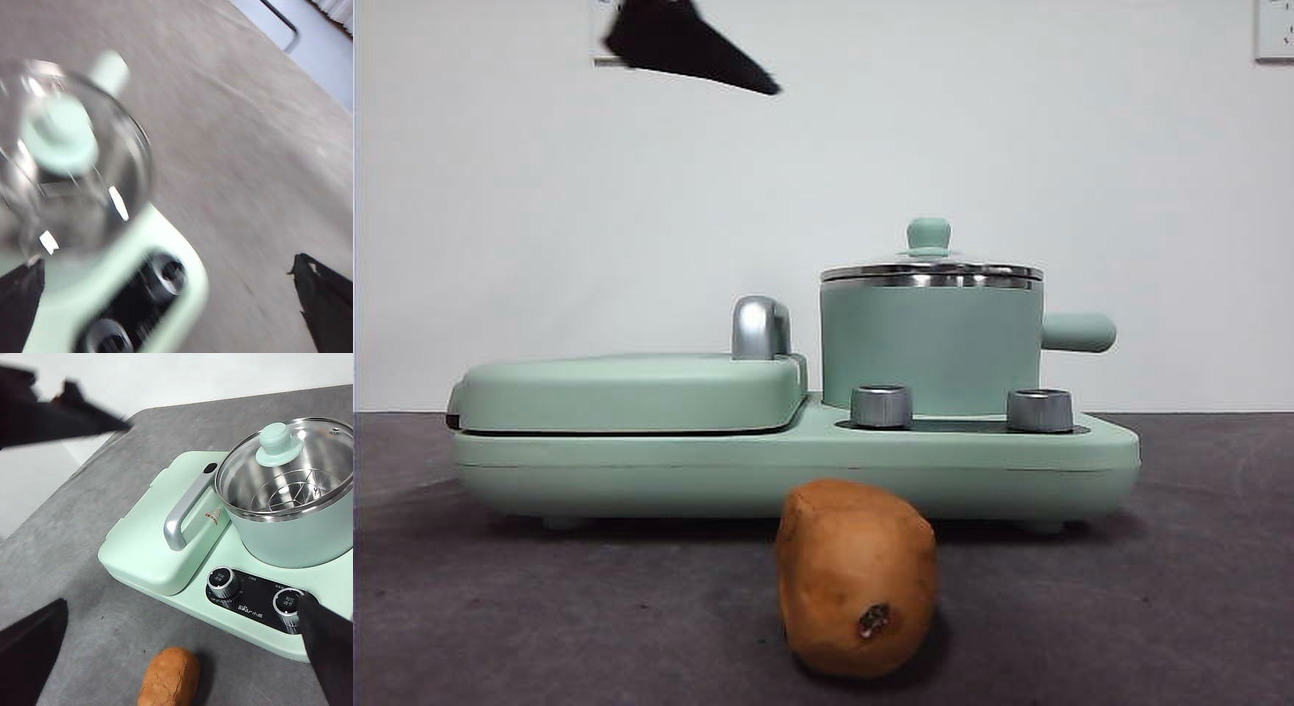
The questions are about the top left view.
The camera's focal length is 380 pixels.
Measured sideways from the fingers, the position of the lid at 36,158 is 9 cm left.
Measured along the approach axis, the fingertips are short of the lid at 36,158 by 13 cm.
